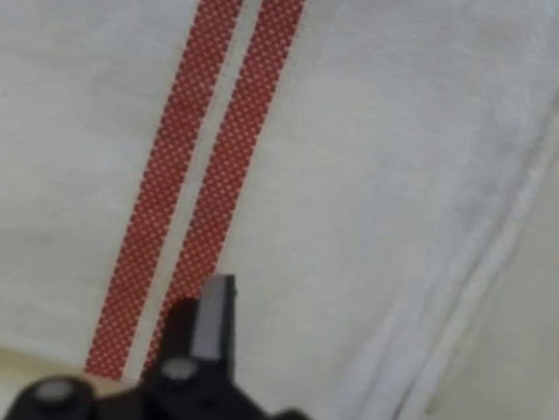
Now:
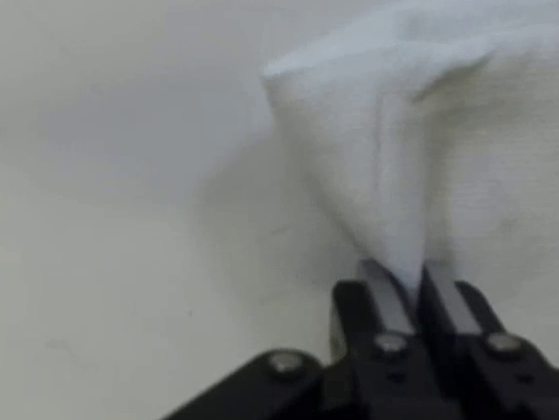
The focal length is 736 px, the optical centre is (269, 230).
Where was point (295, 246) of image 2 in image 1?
out of view
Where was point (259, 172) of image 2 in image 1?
out of view
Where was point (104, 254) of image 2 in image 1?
out of view
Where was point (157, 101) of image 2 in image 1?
out of view
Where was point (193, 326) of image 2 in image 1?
out of view
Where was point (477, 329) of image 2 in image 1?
on the gripper
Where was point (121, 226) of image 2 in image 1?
out of view
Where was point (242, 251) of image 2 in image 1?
out of view
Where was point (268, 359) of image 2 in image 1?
on the gripper
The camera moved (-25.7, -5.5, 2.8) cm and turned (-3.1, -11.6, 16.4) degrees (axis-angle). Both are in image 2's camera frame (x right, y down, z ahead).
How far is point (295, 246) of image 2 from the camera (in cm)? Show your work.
In image 1: out of view, so can't triangulate
Depth ≈ 17.0 cm
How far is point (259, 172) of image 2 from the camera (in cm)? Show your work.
In image 1: out of view, so can't triangulate
Depth ≈ 16.6 cm
